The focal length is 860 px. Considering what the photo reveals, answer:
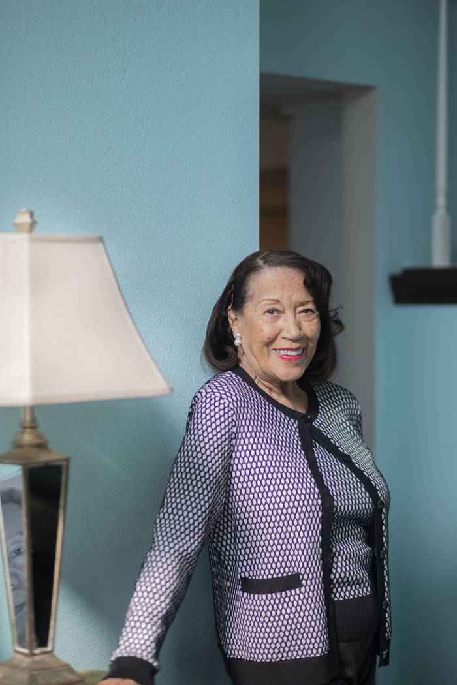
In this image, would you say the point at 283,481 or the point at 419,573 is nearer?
the point at 283,481

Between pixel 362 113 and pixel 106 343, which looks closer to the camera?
pixel 106 343

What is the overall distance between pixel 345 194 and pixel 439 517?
1.25 metres

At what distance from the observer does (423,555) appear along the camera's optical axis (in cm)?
311

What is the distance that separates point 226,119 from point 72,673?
41.5 inches

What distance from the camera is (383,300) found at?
3172 mm

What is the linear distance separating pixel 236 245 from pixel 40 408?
53cm

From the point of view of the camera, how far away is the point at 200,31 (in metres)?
1.66

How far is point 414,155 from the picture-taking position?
3223 millimetres

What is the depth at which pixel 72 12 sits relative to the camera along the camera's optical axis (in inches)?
58.4

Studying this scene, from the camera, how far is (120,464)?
1.59m

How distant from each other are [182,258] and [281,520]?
530mm

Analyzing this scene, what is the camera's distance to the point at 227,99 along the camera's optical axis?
170 centimetres

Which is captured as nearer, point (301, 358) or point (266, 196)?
point (301, 358)

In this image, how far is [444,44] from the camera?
3.16m

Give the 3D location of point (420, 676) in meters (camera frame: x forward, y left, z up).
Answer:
(3.12, -0.70, -1.21)

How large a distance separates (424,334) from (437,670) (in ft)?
3.93

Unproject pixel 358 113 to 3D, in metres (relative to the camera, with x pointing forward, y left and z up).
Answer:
(3.17, -0.48, 0.85)

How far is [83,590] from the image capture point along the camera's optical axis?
1546mm

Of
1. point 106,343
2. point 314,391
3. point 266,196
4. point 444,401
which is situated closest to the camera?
point 106,343

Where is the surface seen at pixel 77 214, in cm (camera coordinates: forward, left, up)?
(150, 26, 22)

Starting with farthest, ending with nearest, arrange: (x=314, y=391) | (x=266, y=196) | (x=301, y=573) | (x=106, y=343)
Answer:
(x=266, y=196) → (x=314, y=391) → (x=301, y=573) → (x=106, y=343)

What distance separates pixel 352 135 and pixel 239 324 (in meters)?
1.78
